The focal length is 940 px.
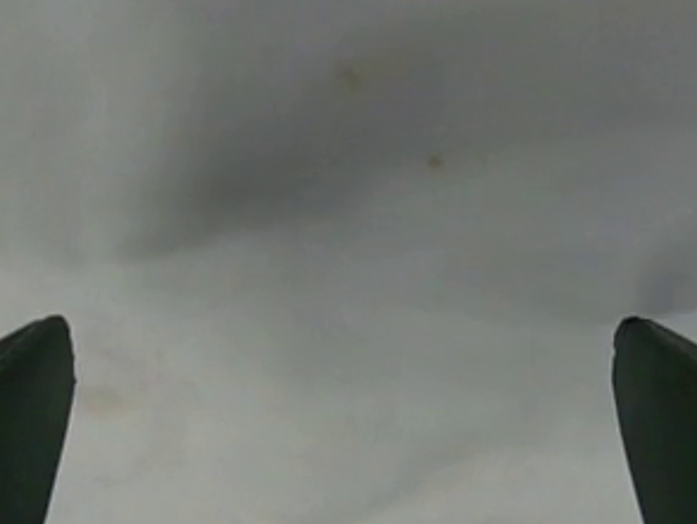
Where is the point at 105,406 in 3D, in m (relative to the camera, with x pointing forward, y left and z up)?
(0.190, 0.049, -0.029)

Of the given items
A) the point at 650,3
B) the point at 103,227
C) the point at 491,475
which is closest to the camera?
the point at 650,3

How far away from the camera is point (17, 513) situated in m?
0.13

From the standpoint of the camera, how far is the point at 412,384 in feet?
0.59

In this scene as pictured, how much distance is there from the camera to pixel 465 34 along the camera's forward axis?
131 mm

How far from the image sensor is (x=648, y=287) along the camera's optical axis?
6.24 inches

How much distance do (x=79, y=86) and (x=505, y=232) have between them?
71 mm

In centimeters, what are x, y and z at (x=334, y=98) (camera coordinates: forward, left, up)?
(13.9, 0.2, 2.4)

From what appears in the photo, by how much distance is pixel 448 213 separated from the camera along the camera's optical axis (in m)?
0.15

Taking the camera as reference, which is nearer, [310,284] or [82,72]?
[82,72]

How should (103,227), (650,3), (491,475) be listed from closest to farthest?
(650,3)
(103,227)
(491,475)

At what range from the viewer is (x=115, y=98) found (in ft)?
0.47

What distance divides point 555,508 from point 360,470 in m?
0.04

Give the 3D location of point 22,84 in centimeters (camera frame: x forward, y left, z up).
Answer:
(14.2, 5.0, 2.7)

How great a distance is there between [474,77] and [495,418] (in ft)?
0.25

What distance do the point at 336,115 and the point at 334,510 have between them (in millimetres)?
102

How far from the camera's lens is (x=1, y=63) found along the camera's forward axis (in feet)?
0.46

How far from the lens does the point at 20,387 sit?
0.13m

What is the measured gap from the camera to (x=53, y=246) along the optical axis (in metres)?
0.16

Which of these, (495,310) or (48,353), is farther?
(495,310)

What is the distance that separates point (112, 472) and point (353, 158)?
10.0 cm

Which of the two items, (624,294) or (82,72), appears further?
(624,294)

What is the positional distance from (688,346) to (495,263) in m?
0.04
